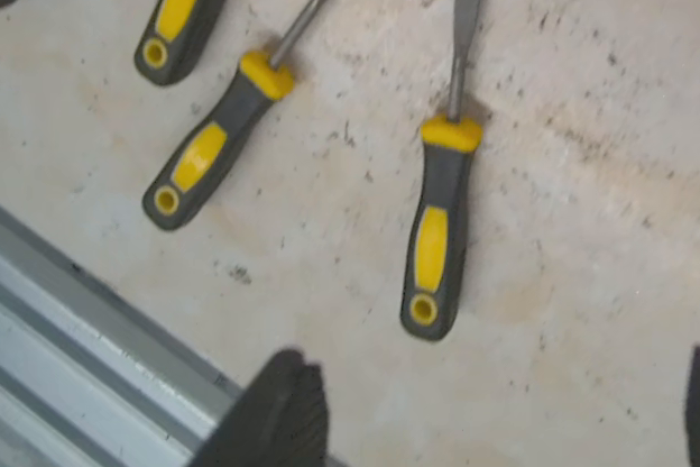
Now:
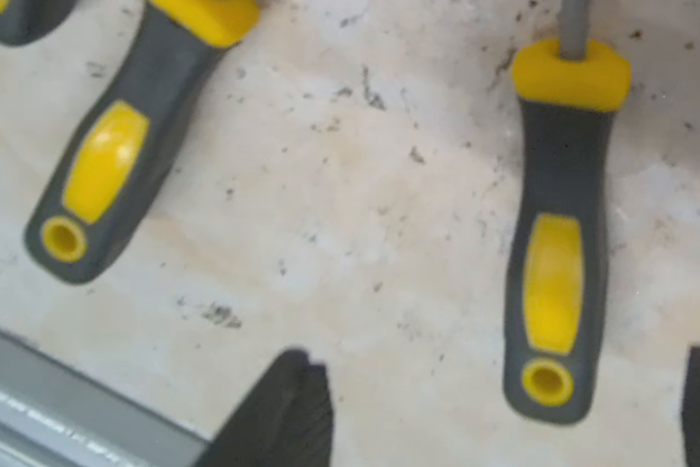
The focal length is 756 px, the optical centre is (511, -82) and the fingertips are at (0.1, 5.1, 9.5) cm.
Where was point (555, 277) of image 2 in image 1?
[432, 246]
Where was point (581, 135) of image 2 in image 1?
[452, 164]
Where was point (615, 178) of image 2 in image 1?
[474, 198]
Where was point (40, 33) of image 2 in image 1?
[173, 82]
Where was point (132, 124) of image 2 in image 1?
[217, 136]
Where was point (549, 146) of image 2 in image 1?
[438, 171]
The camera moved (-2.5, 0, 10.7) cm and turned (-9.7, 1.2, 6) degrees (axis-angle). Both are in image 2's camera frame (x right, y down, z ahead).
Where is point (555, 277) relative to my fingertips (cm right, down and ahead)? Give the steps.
Match in image 1: (432, 246)
Lens distortion: small, but non-square pixels can throw off triangulation
Depth by eye ≈ 11.3 cm
Right of the camera ≈ 0.7 cm
Down from the camera ≈ 5.0 cm
Offset = (right, down, depth) - fingertips = (0.7, 5.0, 11.3) - (0.1, 5.1, 9.5) = (0.6, -0.1, 1.8) cm
Would the fingertips close on that exact spot? no
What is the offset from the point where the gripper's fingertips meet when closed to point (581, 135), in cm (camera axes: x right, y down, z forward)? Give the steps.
Match in image 1: (452, 164)
Lens distortion: small
With the camera's turn undone = (452, 164) rotated by (9.7, -1.2, -6) degrees = (457, 34)
Parallax in x = 457 - 581 = -124 px
Pixels from centre = 457 - 511 = -54 px
Depth = (focal length * move right - pixels from centre * move ahead) / parallax = (756 * (-2.5) - (-54) * 10.7) / (-124) = (-1890 - (-577.8)) / (-124) = -1312.2 / (-124) = 10.6 cm
Right of the camera ≈ 1.0 cm
Down from the camera ≈ 2.8 cm
Offset = (right, down, depth) - fingertips = (1.0, 2.8, 10.6) - (0.1, 5.1, 9.5) = (0.9, -2.3, 1.1) cm
Would the fingertips close on that exact spot? no
